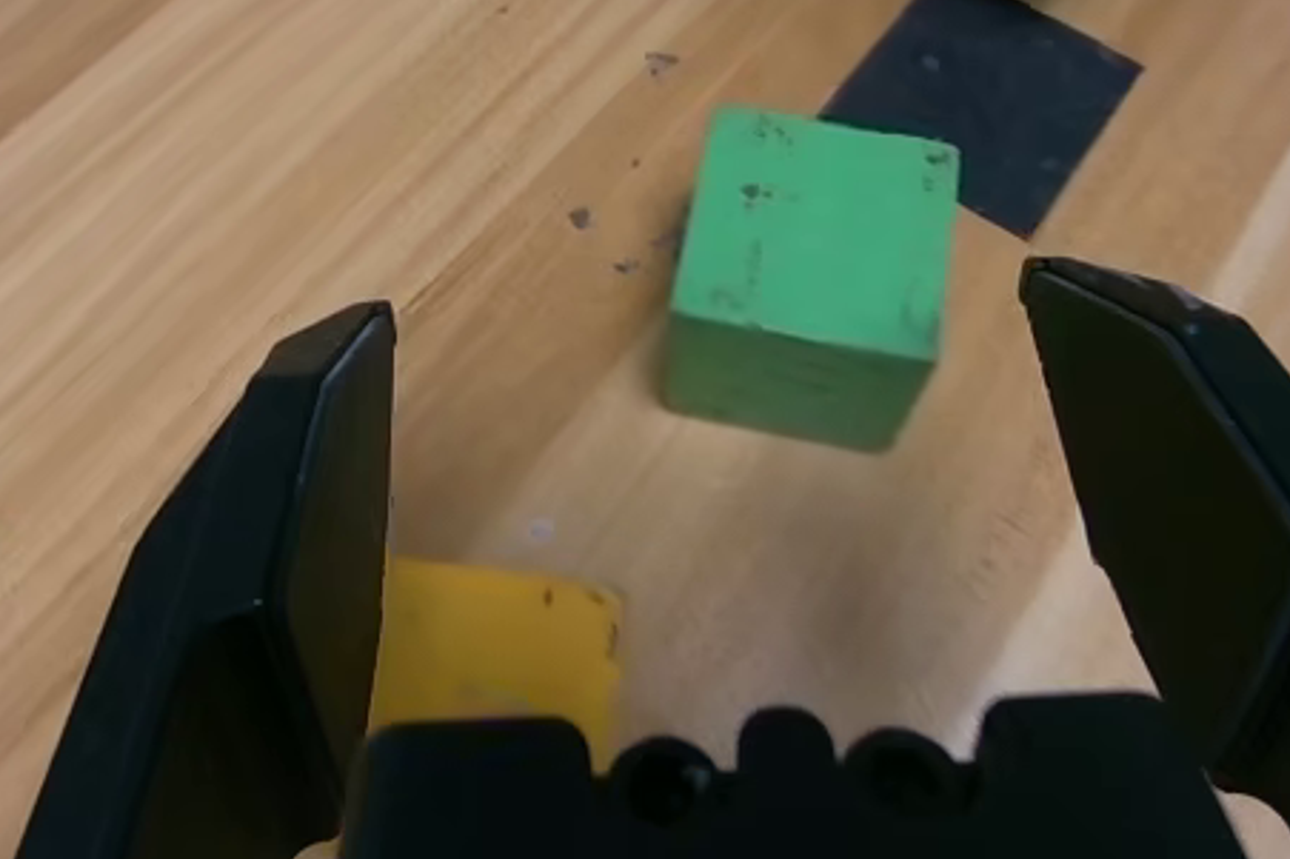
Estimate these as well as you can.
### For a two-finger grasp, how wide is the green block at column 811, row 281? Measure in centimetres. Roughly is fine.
4 centimetres

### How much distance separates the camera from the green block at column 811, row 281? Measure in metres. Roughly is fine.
0.17 metres

